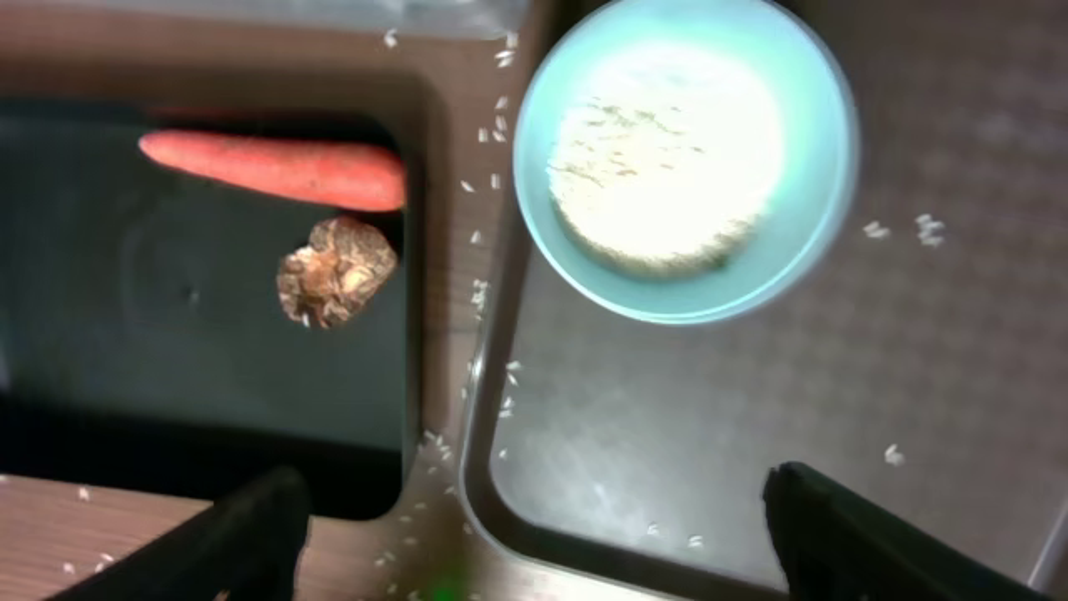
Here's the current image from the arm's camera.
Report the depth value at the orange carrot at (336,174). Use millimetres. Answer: Around 235 millimetres.
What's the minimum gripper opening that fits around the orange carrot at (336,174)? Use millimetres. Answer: Around 23 millimetres.
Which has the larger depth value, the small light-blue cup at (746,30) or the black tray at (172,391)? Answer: The black tray.
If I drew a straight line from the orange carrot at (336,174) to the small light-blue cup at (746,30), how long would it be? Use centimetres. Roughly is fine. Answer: Around 17 centimetres.
